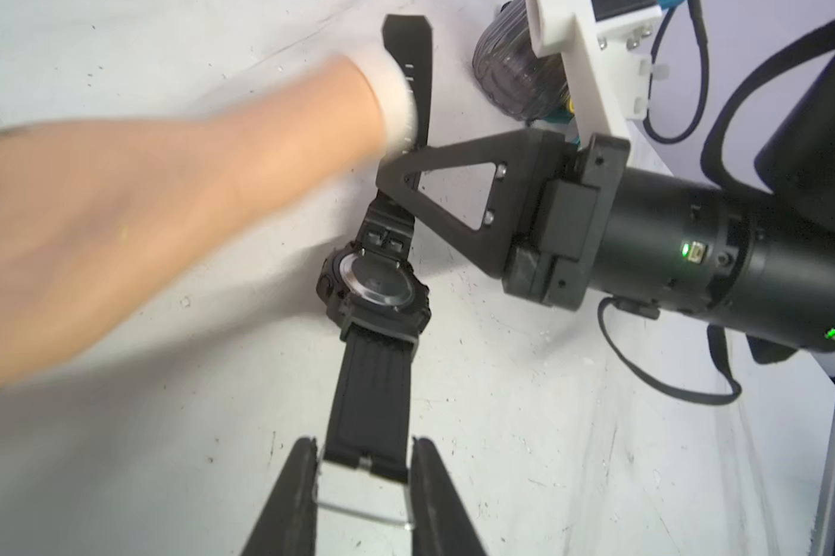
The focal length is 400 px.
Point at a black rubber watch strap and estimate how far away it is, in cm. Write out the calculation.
Location: (366, 442)
Endpoints: (335, 395), (409, 409)
Size in the image = sqrt((409 - 335)^2 + (409 - 395)^2) = 75 px
Actual size ≈ 1.8 cm
Distance from the camera = focal length * actual size / size in the image = 400 * 1.8 / 75 = 9.6 cm
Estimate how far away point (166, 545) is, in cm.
13.3
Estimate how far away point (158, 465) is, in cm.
14.2
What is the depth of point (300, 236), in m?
0.215
